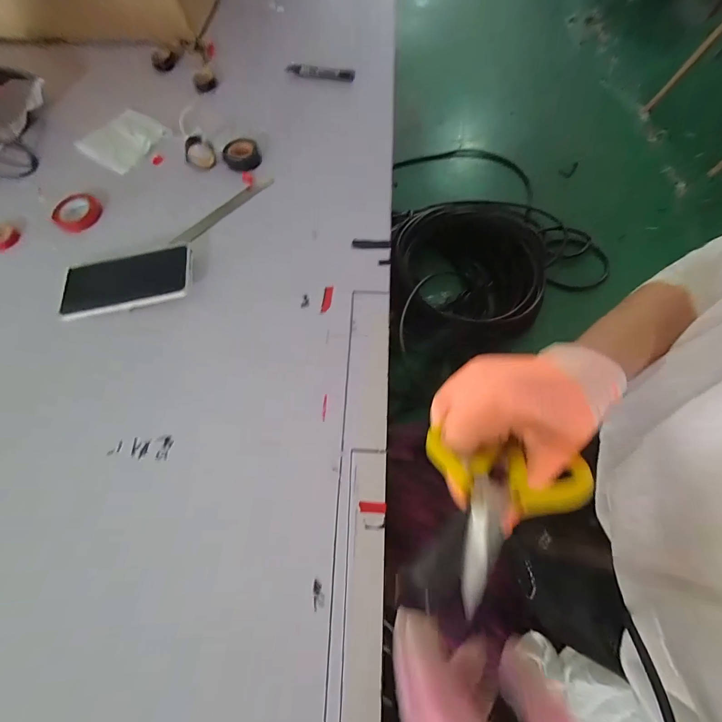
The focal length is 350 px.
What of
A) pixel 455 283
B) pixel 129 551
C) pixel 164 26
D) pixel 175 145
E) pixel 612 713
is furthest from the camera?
pixel 455 283

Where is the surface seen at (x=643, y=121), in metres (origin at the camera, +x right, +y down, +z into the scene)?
(1.184, -1.001, 1.469)

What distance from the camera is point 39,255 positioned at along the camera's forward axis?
474mm

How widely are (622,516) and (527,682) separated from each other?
136 millimetres

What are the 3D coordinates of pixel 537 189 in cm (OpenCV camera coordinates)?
(86.3, -83.8, 171.6)

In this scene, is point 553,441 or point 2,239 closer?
point 553,441

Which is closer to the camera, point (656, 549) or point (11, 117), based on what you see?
point (656, 549)

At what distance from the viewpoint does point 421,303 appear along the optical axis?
1.04 meters

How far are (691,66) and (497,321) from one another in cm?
143.3

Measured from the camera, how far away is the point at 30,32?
69.0cm

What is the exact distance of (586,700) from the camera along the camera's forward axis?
29.5cm

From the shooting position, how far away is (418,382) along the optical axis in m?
1.08

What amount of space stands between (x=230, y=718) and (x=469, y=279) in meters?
1.20

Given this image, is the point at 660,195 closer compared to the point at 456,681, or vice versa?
the point at 456,681

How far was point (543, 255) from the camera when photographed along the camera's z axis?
127.2 cm

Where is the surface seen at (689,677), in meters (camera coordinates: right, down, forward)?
(0.198, 0.191, 0.212)

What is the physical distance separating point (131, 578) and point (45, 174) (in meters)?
0.61

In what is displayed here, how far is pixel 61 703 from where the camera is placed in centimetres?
38.3

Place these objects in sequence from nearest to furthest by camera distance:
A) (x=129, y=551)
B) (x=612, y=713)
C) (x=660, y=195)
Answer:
(x=612, y=713)
(x=129, y=551)
(x=660, y=195)

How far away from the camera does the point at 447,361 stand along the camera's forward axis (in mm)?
1090

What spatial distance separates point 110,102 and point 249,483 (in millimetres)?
763

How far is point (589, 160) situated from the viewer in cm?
156.7

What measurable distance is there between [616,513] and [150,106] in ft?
3.04
